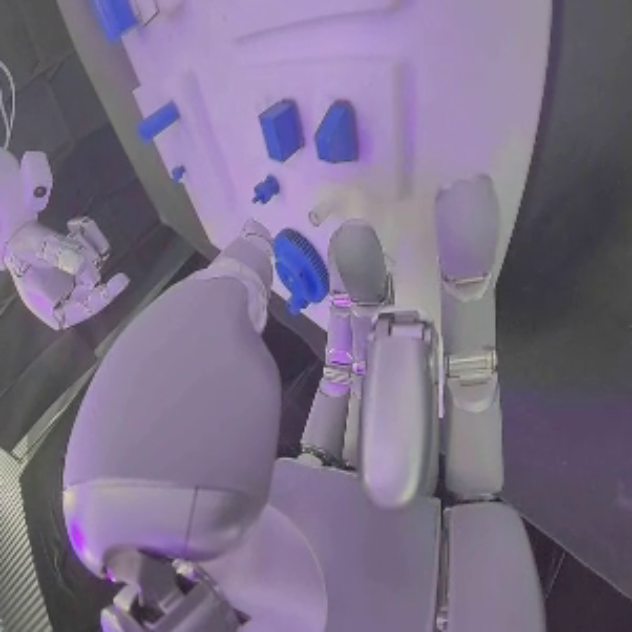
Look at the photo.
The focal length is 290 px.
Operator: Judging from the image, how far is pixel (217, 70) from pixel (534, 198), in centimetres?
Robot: 19.8 centimetres
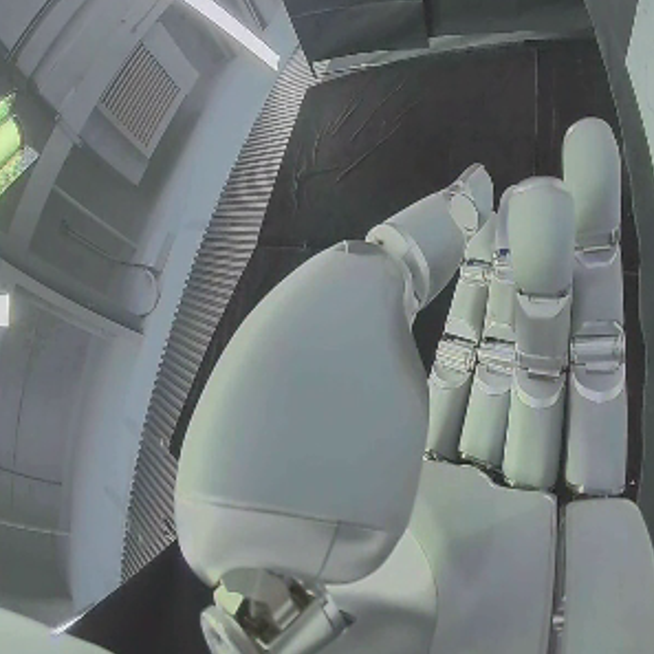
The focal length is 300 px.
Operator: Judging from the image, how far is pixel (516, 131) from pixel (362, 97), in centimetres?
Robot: 69.1 centimetres
